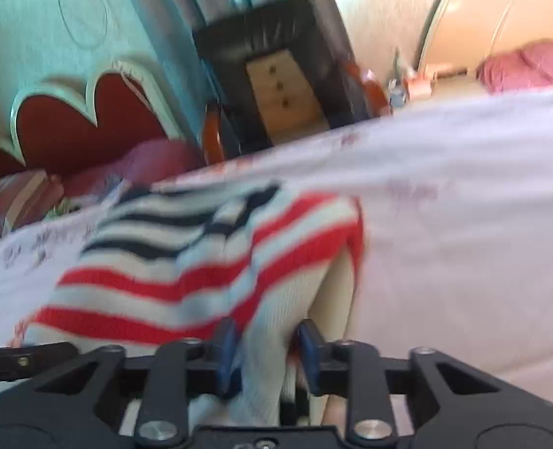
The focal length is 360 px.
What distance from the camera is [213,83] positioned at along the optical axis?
1.192 metres

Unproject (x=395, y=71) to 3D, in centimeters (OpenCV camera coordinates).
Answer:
(47.2, -61.6, 131.5)

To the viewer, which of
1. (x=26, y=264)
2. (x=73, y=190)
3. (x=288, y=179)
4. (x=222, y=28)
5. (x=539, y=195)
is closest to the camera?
(x=539, y=195)

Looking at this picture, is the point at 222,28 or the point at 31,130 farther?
the point at 31,130

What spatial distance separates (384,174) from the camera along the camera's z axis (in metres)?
0.278

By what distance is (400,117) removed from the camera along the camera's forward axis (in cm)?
34.0

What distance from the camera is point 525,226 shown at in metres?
0.186

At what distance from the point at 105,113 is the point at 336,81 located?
1.064 metres

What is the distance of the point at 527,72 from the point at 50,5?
2.028 metres

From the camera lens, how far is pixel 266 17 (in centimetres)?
109.7

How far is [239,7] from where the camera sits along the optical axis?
1.198m

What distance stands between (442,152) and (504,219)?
0.095 meters

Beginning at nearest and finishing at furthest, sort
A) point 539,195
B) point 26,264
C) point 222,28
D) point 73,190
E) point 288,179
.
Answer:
point 539,195 < point 288,179 < point 26,264 < point 222,28 < point 73,190

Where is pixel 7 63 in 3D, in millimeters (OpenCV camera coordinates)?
(-1444, -898, 1433)

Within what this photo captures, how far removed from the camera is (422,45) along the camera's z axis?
1237 millimetres

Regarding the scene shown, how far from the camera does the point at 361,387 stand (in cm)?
7.2

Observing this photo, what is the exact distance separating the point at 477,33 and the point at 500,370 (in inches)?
57.49

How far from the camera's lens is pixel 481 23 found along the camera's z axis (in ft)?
3.602

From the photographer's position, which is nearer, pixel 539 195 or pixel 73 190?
pixel 539 195

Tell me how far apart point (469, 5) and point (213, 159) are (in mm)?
1130

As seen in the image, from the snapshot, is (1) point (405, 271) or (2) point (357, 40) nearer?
(1) point (405, 271)

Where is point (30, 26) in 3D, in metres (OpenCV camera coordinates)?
(-1.210, -1.007, 1.312)

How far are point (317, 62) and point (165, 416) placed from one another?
4.099 feet
